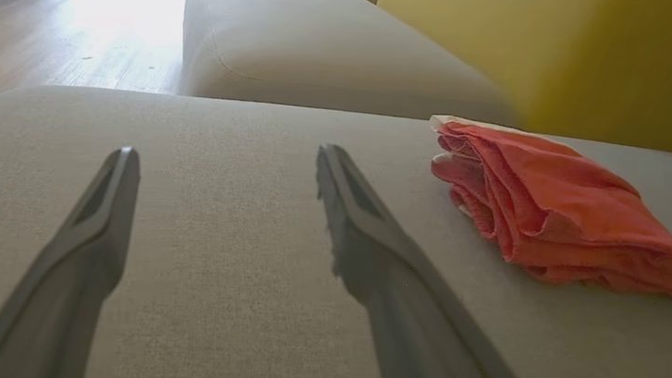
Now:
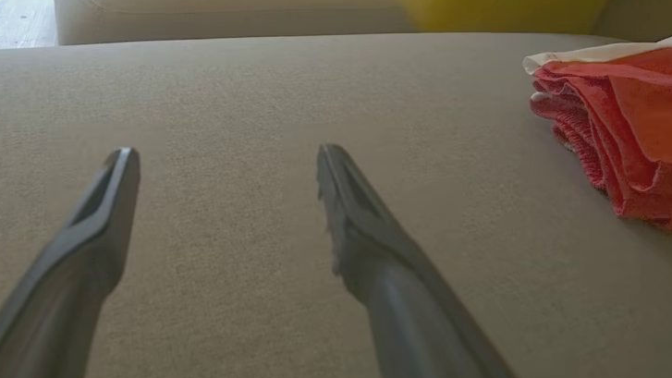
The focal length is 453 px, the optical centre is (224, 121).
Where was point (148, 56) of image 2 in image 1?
[274, 116]
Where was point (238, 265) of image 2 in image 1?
[337, 277]
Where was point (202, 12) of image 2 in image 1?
[317, 86]
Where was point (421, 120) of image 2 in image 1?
hidden
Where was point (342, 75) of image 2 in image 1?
hidden
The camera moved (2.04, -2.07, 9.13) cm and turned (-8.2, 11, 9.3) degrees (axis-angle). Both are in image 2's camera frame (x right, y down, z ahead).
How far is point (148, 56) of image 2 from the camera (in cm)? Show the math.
In image 1: (274, 116)
Lens distortion: small
With the camera's turn undone = (274, 116) rotated by (8.2, -11, -9.3) degrees = (180, 50)
Parallax in x = 180 − 148 = 32 px
Pixels from centre = 180 − 224 = -44 px
Depth = (focal length × move right − pixels from centre × move ahead) ÷ parallax = (453 × 2.04 − (-44) × 9.13) ÷ 32 = (924.12 − (-401.72)) ÷ 32 = 1325.84 ÷ 32 = 41.4 cm
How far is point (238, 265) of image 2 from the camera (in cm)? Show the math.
In image 1: (337, 277)
Lens distortion: small
With the camera's turn undone = (337, 277) rotated by (8.2, -11, -9.3) degrees = (263, 192)
Parallax in y = 192 − 265 = -73 px
Pixels from centre = 192 − 121 = 71 px
Depth = (focal length × move down − pixels from centre × move ahead) ÷ parallax = (453 × (-2.07) − 71 × 9.13) ÷ (-73) = (-937.71 − 648.23) ÷ (-73) = -1585.94 ÷ (-73) = 21.7 cm
